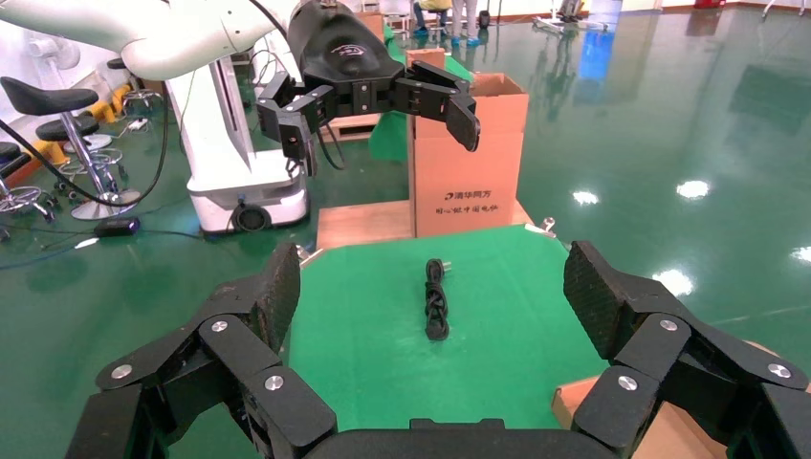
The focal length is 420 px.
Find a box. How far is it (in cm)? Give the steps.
Pixel: (466, 181)
Endpoints: (410, 156), (521, 154)
Size in pixels = √((521 − 410)² + (156 − 154)²) = 111 px
Physical size ≈ 37.6 cm
Depth = focal length × physical size / size in pixels = 420 × 37.6 / 111 = 142.3 cm
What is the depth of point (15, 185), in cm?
248.9
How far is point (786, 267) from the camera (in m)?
1.592
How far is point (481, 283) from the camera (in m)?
0.836
